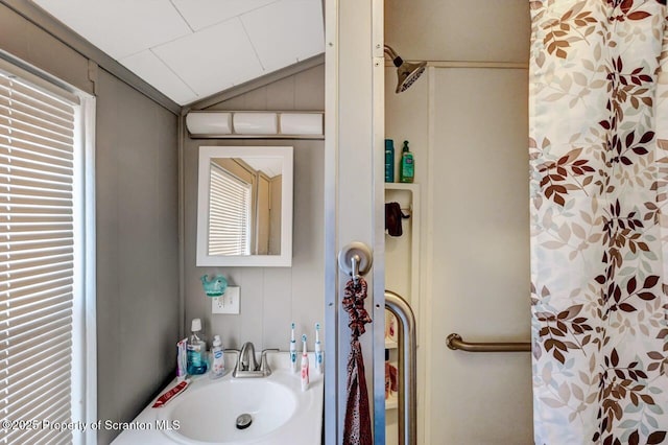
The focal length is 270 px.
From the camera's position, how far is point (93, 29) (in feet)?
2.55

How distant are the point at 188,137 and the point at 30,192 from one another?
0.69 meters

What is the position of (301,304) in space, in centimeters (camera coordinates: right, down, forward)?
(-16, 40, 131)

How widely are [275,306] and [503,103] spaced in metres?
1.29

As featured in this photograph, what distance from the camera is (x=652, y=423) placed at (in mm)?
557

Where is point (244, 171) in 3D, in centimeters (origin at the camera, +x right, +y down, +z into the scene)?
(-42, -24, 128)

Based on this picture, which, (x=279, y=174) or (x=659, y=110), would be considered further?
(x=279, y=174)

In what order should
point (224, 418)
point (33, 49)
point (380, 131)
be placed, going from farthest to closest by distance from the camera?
point (224, 418) > point (33, 49) > point (380, 131)

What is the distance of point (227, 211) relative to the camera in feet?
4.20

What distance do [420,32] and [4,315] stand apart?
4.62 ft

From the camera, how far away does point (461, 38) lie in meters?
0.94

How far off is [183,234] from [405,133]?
1.12 m

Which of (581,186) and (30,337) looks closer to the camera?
(581,186)

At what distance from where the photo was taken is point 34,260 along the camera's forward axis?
713 millimetres

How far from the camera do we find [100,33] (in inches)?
31.4

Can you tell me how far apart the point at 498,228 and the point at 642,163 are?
1.54 feet

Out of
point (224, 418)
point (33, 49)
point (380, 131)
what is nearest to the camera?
point (380, 131)

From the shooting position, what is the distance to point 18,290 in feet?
2.23

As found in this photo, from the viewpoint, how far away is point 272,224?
1277 mm

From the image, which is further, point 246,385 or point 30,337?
point 246,385

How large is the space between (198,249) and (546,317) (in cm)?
127

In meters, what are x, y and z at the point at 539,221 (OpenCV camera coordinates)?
(0.42, 0.00, 0.55)

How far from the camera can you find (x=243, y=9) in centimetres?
86
